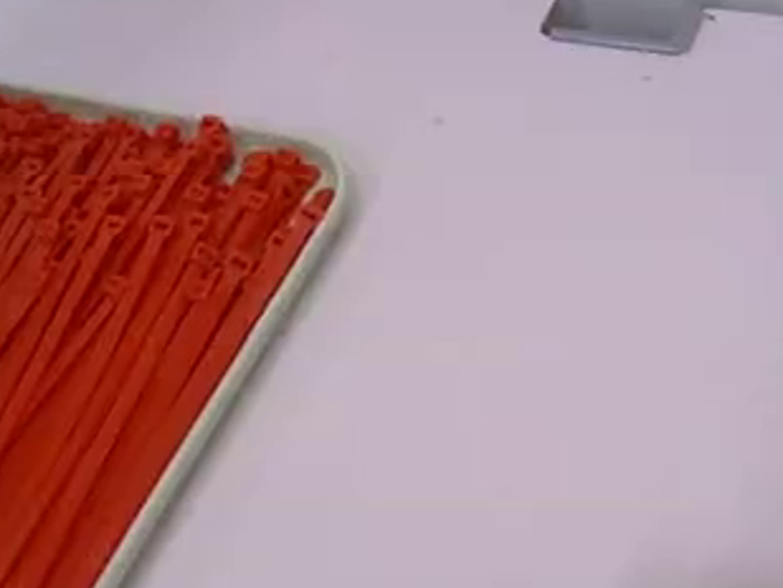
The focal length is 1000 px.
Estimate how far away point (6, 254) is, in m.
0.39
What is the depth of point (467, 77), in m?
0.42
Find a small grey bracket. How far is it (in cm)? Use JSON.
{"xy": [586, 24], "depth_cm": 42.5}
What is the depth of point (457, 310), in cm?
35.3
